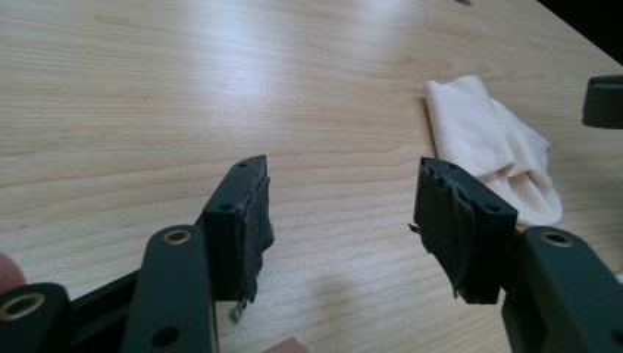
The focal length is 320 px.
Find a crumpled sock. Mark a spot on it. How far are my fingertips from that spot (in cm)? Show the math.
Where the fingertips would meet: at (340, 182), depth ≈ 11.2 cm
Crumpled sock: at (491, 138), depth ≈ 18.9 cm
Ahead = object depth − fingertip depth = 18.9 − 11.2 = 7.7 cm
Right of the fingertips ≈ 9.7 cm
Down from the fingertips ≈ -2.4 cm
Total distance = √(ahead² + right² + down²) = √(7.7² + 9.7² + (-2.4)²) = 12.6 cm
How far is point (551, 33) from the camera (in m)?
0.455
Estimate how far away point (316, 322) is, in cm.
10.8
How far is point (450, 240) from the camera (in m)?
0.081
